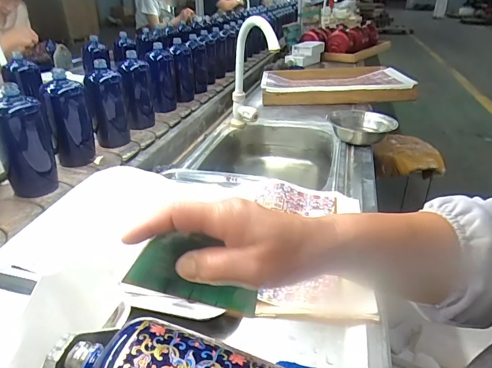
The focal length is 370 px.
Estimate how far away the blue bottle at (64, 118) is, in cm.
76.8
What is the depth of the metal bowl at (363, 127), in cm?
90.3
